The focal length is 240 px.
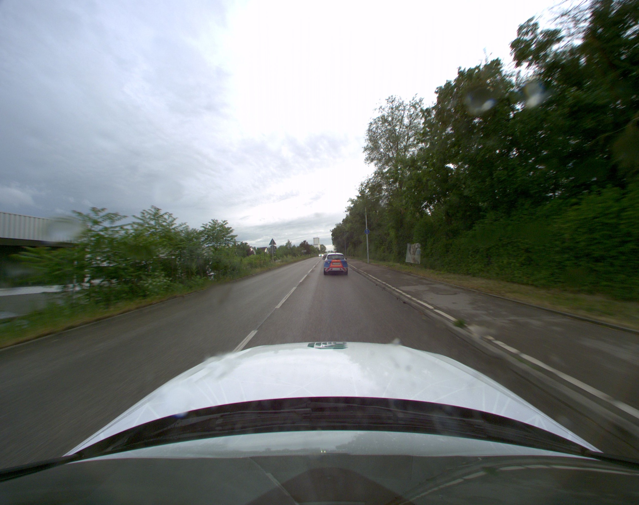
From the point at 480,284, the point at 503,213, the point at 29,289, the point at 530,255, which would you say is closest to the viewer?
the point at 530,255

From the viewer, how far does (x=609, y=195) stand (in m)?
5.96

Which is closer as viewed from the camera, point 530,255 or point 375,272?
point 530,255

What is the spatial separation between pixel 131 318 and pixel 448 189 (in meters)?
13.7

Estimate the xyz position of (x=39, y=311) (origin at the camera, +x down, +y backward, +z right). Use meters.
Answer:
(1.35, -5.42, -6.44)

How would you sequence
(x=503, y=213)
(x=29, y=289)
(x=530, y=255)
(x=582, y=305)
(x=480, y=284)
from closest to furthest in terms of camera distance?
(x=582, y=305), (x=530, y=255), (x=480, y=284), (x=503, y=213), (x=29, y=289)

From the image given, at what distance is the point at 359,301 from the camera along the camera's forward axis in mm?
7348

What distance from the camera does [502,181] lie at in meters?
8.74

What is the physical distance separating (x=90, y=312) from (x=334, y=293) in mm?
6816

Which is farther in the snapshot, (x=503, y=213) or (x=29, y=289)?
(x=29, y=289)

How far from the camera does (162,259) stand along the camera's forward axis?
10202 mm

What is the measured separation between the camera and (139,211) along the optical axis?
949cm

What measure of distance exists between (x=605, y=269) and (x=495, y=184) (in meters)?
4.29

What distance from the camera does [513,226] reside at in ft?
28.6

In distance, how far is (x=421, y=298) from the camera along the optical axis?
7.19 m

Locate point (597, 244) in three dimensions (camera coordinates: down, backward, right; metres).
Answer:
(-0.15, -5.76, 6.58)

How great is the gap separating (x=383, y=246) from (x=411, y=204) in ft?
58.3

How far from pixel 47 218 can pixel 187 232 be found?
40.0 ft

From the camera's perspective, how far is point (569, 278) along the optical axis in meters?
6.55

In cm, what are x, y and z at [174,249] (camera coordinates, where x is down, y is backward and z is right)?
(-5, -1125, -702)

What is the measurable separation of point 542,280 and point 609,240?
2.00 m

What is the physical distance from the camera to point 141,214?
943cm

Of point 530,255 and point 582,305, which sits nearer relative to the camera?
point 582,305
